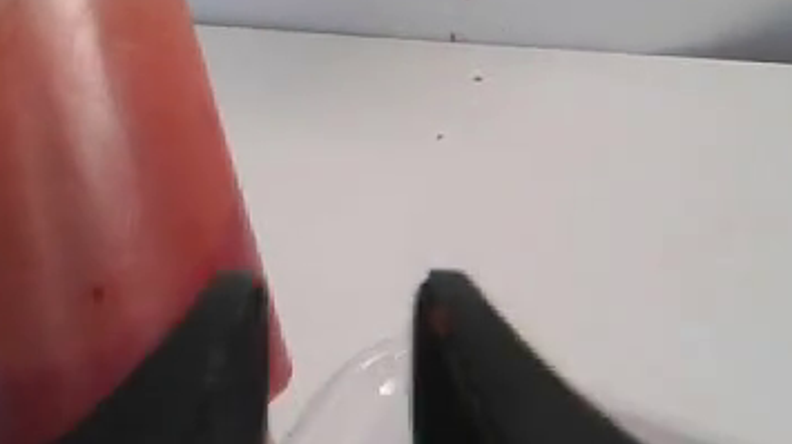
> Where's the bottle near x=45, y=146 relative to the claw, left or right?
left
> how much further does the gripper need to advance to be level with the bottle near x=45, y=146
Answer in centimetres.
5.8 cm
